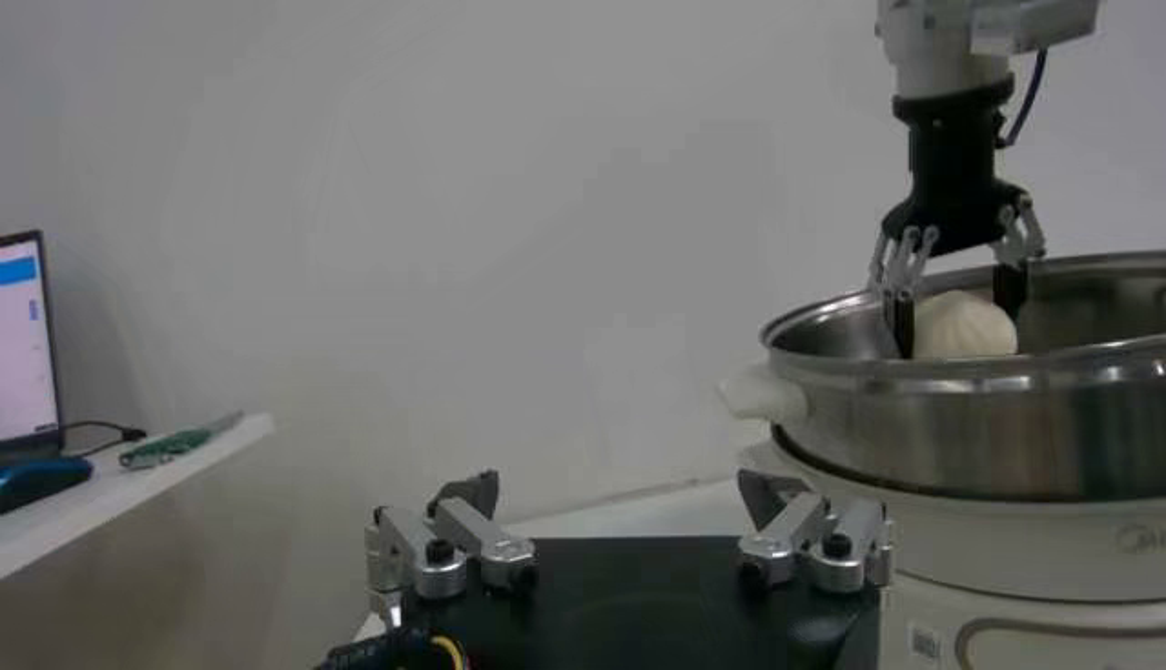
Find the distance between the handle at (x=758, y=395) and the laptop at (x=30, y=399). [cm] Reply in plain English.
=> Taking depth into account, the handle at (x=758, y=395) and the laptop at (x=30, y=399) are 76.7 cm apart.
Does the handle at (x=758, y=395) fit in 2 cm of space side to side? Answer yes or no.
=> No
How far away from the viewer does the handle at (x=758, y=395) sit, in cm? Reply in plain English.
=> As far as I can tell, the handle at (x=758, y=395) is 38.3 cm from the camera.
